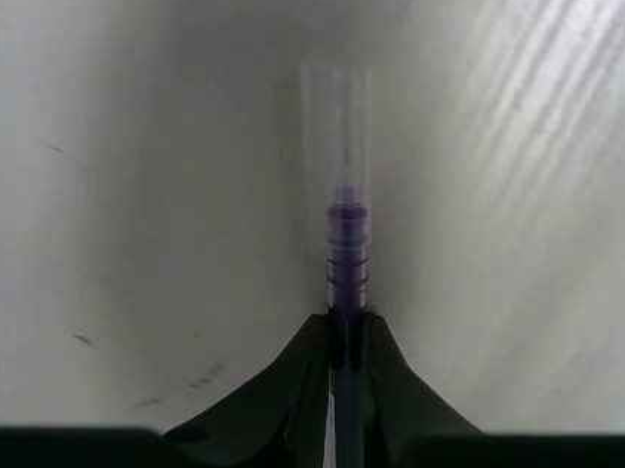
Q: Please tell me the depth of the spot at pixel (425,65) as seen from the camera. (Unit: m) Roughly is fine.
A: about 0.12 m
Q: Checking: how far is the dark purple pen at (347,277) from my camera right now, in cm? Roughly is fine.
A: about 14 cm
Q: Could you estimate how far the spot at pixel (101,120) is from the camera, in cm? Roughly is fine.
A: about 14 cm
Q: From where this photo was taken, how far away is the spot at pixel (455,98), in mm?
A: about 125 mm
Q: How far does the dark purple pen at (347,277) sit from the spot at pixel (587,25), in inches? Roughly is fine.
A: about 3 in
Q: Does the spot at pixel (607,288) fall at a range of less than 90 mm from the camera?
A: no
